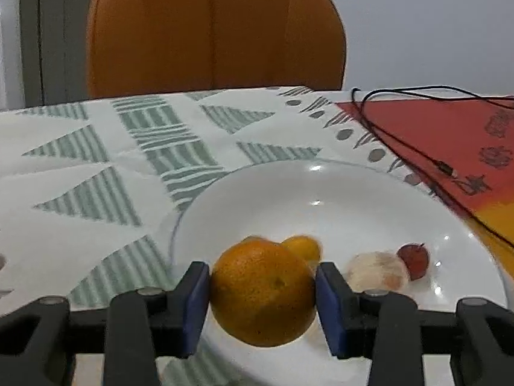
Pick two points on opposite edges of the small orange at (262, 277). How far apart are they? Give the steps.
Physical size ≈ 3.3 cm
Edge pixels: (262, 239), (262, 346)
Apparent size = 346 - 239 = 107 px
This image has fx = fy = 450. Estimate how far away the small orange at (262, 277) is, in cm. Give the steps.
Depth = focal length * physical size / apparent size = 450 * 3.3 / 107 = 13.9 cm
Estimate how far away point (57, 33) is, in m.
1.42
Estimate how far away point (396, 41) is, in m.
1.07
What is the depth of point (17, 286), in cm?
23.2
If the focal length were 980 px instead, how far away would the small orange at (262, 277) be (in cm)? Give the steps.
Depth = focal length * physical size / apparent size = 980 * 3.3 / 107 = 30.2 cm
